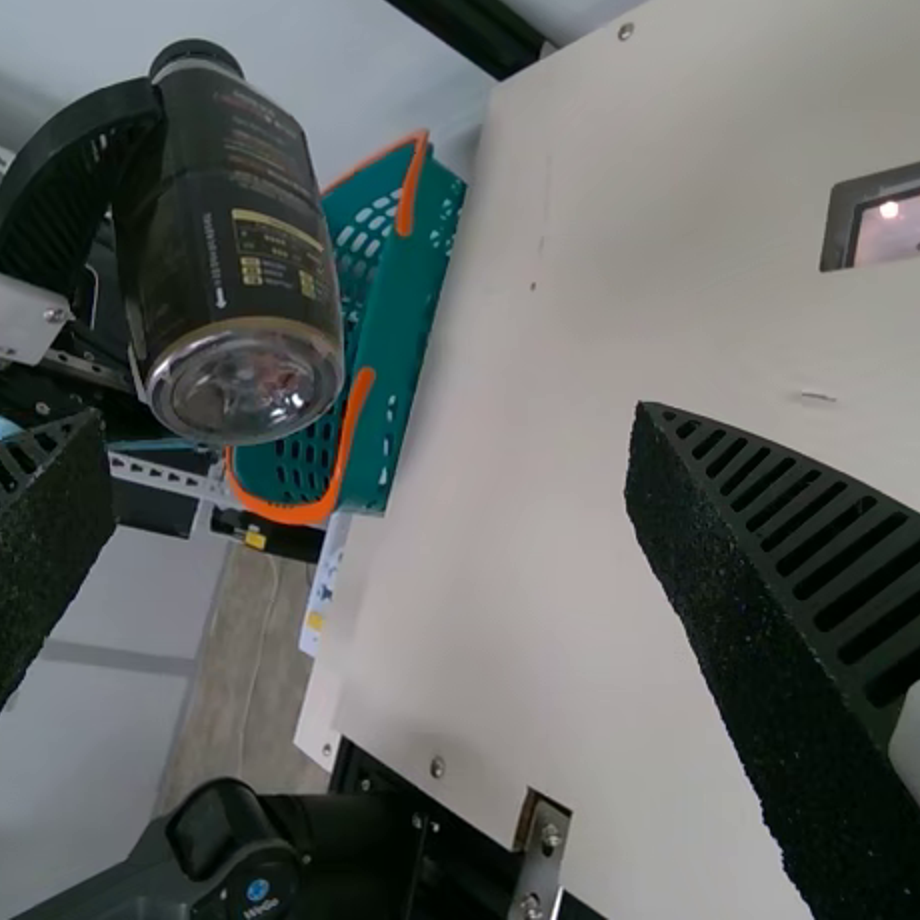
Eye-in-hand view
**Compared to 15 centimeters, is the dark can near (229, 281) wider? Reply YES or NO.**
NO

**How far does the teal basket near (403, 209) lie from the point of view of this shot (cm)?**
Estimated at 69.1 centimeters.

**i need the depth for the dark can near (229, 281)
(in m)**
That's 0.234 meters.

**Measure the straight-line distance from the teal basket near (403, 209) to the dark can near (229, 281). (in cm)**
Estimated: 48.4 centimeters.

